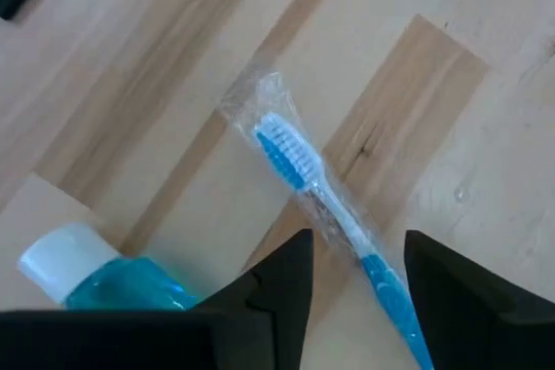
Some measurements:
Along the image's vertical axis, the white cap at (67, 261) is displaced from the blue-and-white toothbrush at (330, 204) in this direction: down.
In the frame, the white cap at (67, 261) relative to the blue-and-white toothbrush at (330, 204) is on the left.
